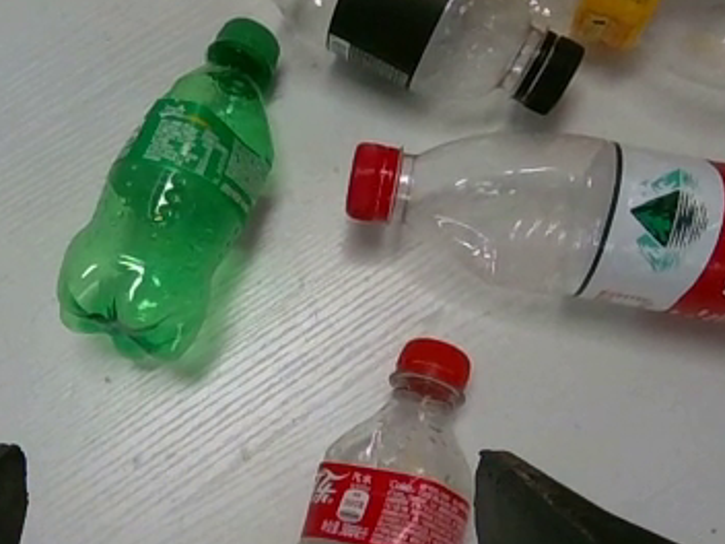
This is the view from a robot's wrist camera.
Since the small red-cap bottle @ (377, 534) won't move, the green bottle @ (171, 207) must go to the right in the image to meet it.
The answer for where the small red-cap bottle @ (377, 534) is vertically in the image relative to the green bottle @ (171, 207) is down.
